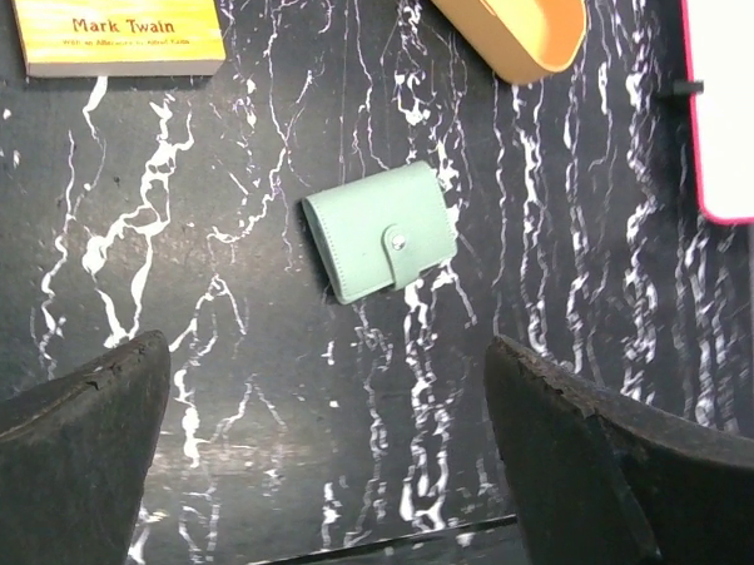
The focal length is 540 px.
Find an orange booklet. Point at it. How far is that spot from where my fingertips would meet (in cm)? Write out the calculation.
Where the fingertips would meet: at (324, 346), depth ~ 14.9 cm
Orange booklet: at (105, 26), depth ~ 29.2 cm
Forward = object depth - fingertip depth = 29.2 - 14.9 = 14.3 cm
Right of the fingertips ~ -12.2 cm
Down from the fingertips ~ -15.7 cm
Straight-line distance = sqrt(forward**2 + right**2 + down**2) = sqrt(14.3**2 + (-12.2)**2 + (-15.7)**2) = 24.5 cm
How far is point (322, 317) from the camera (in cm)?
36.9
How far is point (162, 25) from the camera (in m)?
0.31
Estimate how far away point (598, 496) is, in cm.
8.6
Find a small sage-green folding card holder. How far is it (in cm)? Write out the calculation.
Position in the image: (377, 219)
Edge pixels: (365, 178), (401, 288)
Apparent span = sqrt((401 - 365)**2 + (288 - 178)**2) = 116 px
Actual span ~ 8.1 cm
Depth = focal length * actual span / apparent span = 540 * 8.1 / 116 = 37.7 cm
